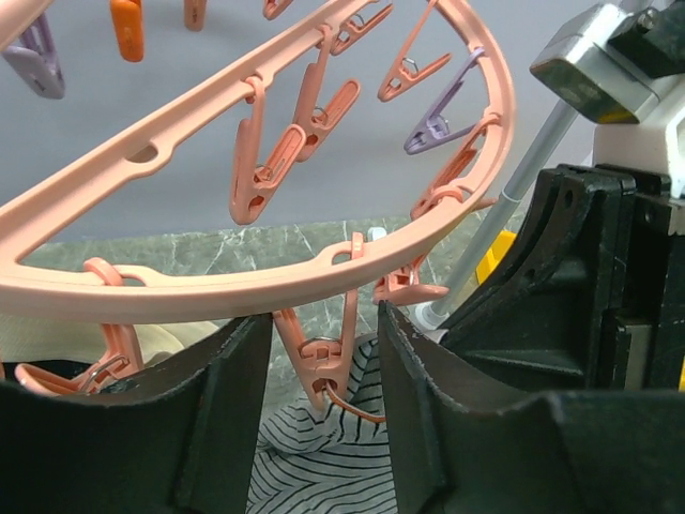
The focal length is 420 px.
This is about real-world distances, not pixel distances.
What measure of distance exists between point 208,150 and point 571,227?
49.0 cm

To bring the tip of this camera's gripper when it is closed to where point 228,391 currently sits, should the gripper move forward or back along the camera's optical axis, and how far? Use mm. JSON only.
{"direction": "back", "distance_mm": 54}

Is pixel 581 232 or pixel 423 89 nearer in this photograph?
pixel 581 232

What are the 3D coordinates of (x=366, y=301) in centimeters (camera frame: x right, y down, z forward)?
(3.9, 6.3, 63.5)

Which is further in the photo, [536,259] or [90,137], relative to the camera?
[90,137]

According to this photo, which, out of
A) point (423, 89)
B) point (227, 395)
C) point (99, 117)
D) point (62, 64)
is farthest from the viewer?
point (423, 89)

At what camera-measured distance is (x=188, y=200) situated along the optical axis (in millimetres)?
595

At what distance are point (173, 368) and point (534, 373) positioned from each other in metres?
0.15

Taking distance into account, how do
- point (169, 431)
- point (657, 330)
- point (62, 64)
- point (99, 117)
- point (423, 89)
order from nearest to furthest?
point (169, 431) < point (657, 330) < point (62, 64) < point (99, 117) < point (423, 89)

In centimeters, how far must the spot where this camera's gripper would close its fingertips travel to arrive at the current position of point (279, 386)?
38.8

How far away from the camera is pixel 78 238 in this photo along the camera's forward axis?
1.856 feet

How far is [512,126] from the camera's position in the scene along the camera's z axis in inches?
7.42

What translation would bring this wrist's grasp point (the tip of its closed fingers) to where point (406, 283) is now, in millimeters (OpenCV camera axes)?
(35, -7, 39)

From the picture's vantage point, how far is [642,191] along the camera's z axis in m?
0.15

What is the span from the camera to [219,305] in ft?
0.38

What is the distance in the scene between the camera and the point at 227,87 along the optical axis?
142 millimetres

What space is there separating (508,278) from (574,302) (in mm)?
27

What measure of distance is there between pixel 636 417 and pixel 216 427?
0.08 metres

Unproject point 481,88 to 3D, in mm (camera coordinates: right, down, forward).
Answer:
(212, -260, 631)

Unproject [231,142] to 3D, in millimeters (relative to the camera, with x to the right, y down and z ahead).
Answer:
(-144, -154, 552)

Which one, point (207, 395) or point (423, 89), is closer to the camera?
point (207, 395)

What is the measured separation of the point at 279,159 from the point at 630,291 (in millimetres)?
147

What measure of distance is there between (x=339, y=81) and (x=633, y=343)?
1.576ft

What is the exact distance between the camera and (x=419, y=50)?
538mm

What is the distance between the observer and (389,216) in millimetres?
786

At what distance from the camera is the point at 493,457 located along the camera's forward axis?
0.05 metres

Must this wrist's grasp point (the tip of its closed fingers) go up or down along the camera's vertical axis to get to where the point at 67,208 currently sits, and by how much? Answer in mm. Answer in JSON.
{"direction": "up", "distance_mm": 32}
